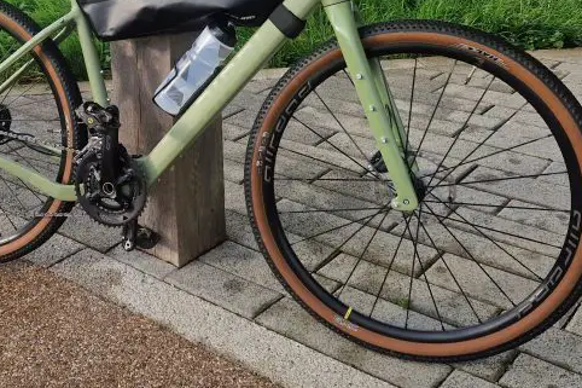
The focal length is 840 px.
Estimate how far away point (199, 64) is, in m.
2.455
